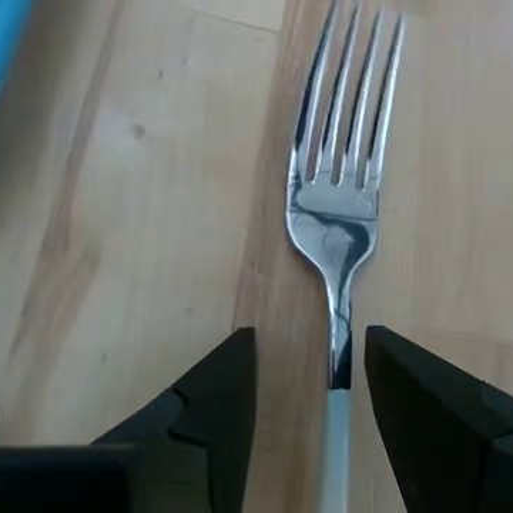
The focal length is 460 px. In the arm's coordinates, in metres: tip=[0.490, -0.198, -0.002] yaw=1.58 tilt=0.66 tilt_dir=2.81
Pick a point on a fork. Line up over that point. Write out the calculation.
Fork: pixel (342, 214)
Going straight down, the gripper lands at: (305, 341)
Offset right in the image ~ 0.008 m
Offset up in the image ~ 0.031 m
Image right, in the arm's axes = (cos(yaw), sin(yaw)) = (cos(1.58), sin(1.58)) = (-0.009, 1.000)
Image up, in the arm's axes = (-sin(yaw), cos(yaw)) = (-1.000, -0.009)
Move = offset right * image right + offset up * image up = 0.008 * (-0.009, 1.000) + 0.031 * (-1.000, -0.009) = (-0.031, 0.008) m
Target = tip + move = (0.490, -0.198) + (-0.031, 0.008) = (0.459, -0.190) m
Length of the move = sqrt((-0.031)**2 + 0.008**2) = 0.032 m
Lined up before the move (within 0.02 m)? 0.032 >= 0.02, so no
